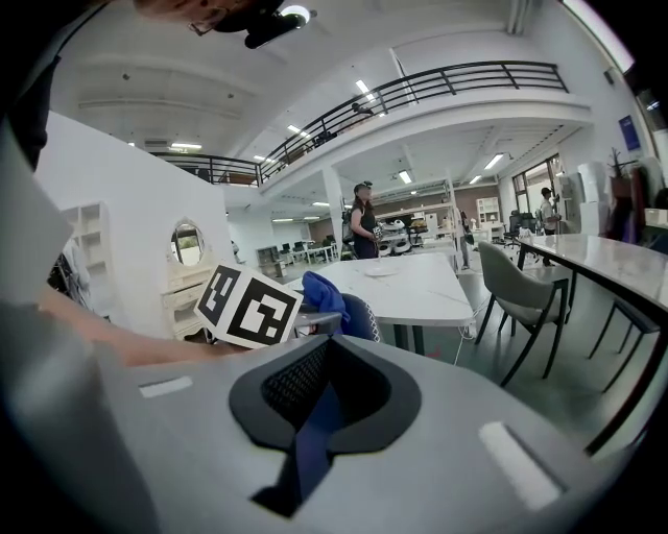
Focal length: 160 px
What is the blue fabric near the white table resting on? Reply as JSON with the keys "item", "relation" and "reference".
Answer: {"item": "blue fabric", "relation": "on", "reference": "chair"}
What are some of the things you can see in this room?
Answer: I can see tables, chairs, a vanity with a mirror, a white shelf, a few people, ceiling lights and a black-and-white marker block.
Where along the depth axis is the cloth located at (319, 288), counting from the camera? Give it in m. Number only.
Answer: 0.28
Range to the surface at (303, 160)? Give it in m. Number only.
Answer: 3.06
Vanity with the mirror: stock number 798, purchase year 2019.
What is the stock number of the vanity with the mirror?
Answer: The vanity with the mirror has stock number 798.
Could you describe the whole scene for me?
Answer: This is a bright, high-ceilinged indoor space with white walls and an upper level edged by a dark railing. Tables and chairs stand on the floor below, and a person in dark clothes and a cap stands beyond the white table. In the foreground is part of a grey device with a dark centre, next to a block with black-and-white square patterns.
